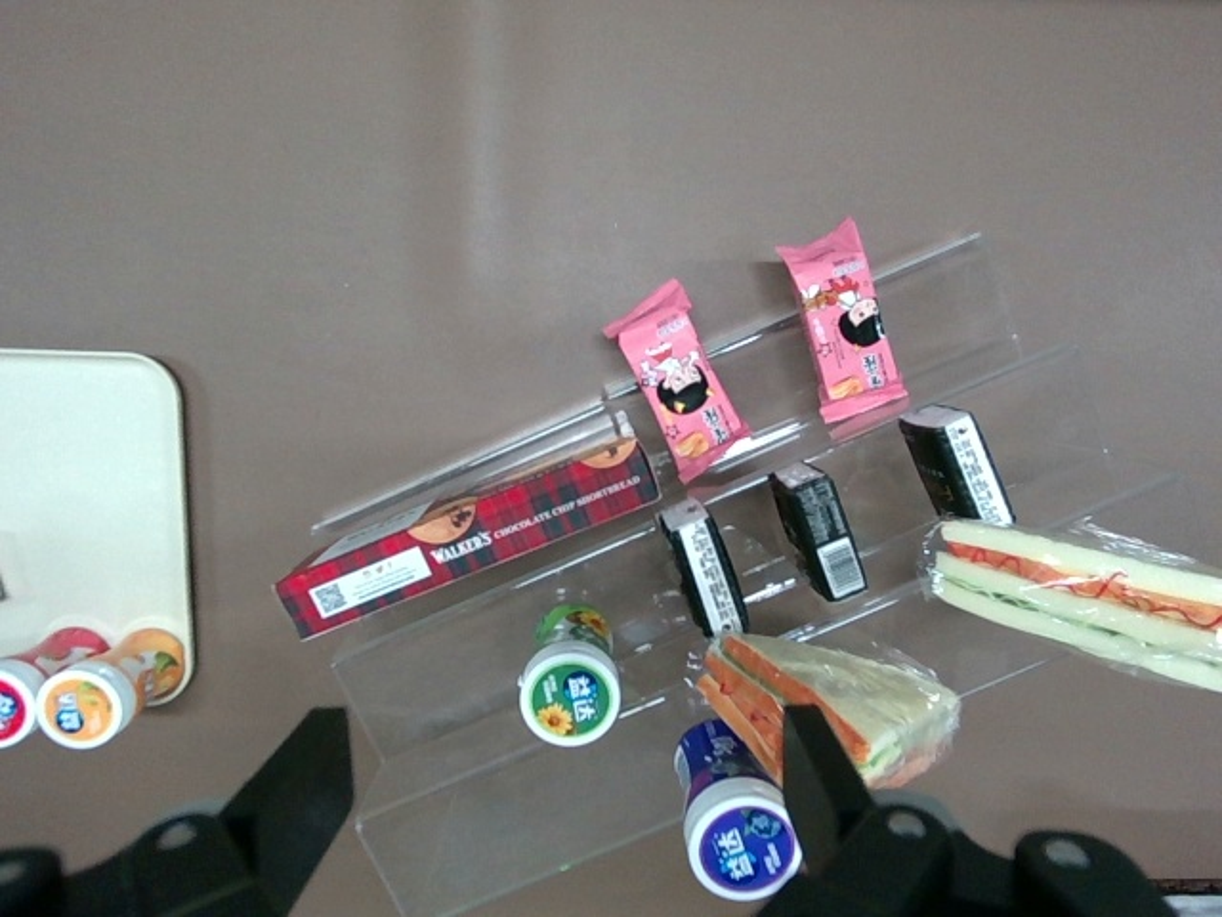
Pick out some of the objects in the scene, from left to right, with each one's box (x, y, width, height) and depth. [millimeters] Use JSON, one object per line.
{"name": "white tray", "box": [0, 350, 195, 353], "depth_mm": 545}
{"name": "orange bottle", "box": [36, 629, 149, 120], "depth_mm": 481}
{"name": "red plaid cookie box", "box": [275, 437, 386, 201], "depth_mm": 444}
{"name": "clear acrylic display stand", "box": [334, 237, 857, 678], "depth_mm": 517}
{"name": "pink snack packet", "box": [603, 279, 145, 204], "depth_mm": 475}
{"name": "black small box", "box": [659, 499, 89, 139], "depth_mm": 420}
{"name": "wrapped sandwich", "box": [697, 634, 262, 153], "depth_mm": 337}
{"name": "black small box", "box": [769, 462, 98, 140], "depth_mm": 413}
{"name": "pink snack packet", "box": [777, 218, 130, 204], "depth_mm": 480}
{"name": "black small box", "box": [897, 405, 117, 118], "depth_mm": 413}
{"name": "wrapped sandwich", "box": [928, 520, 294, 172], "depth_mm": 351}

